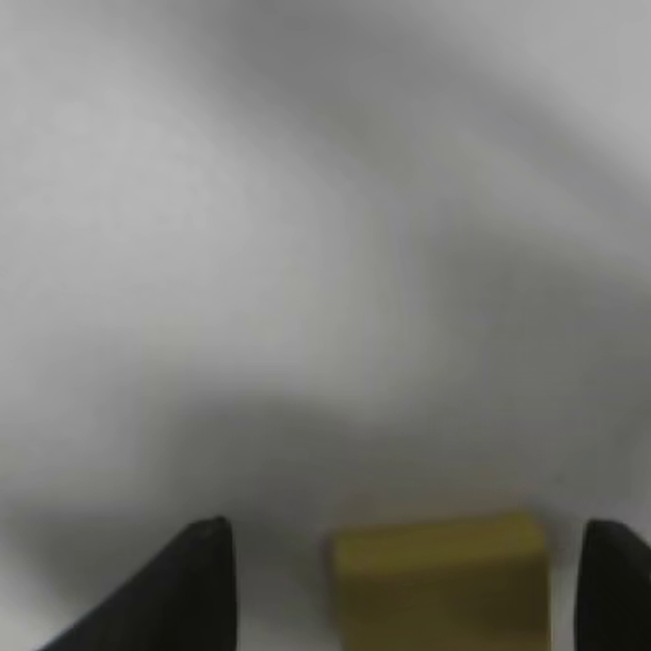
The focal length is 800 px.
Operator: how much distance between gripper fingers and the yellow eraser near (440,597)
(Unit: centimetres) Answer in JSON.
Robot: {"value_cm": 0.6}
